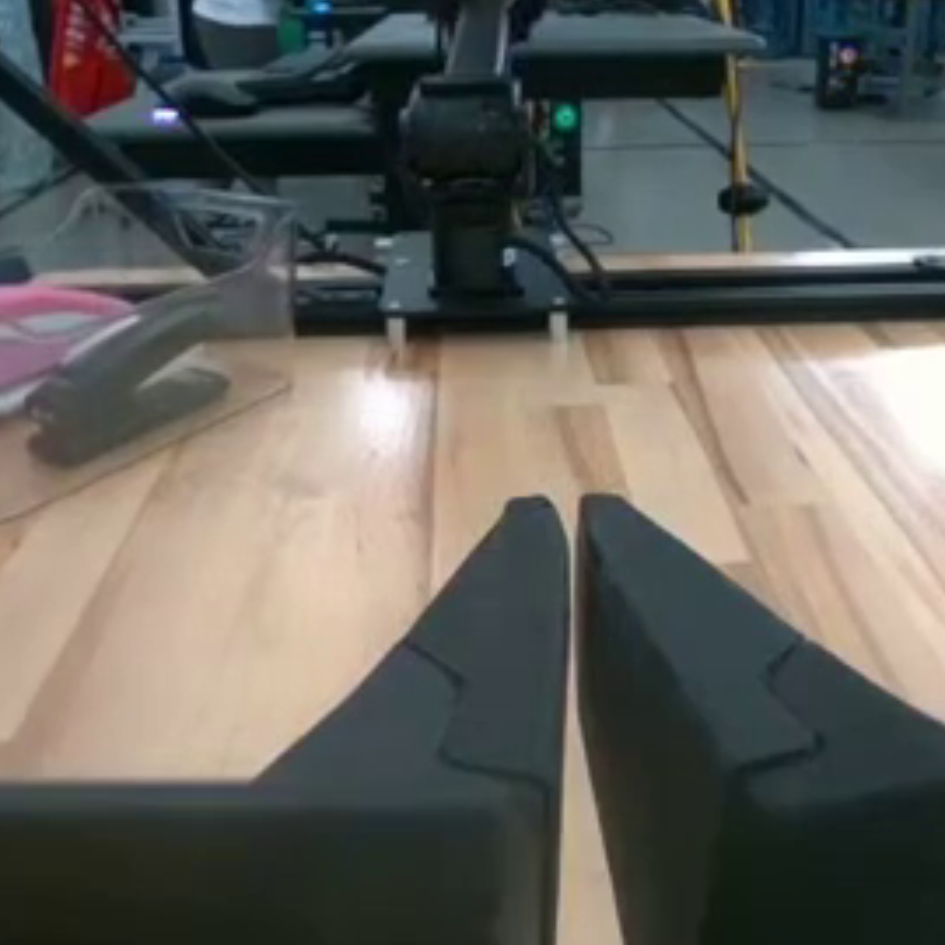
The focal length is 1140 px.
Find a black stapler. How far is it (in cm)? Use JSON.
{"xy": [103, 400], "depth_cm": 60.0}
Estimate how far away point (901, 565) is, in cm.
47.1
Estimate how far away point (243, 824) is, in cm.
3.4
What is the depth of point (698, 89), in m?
1.273
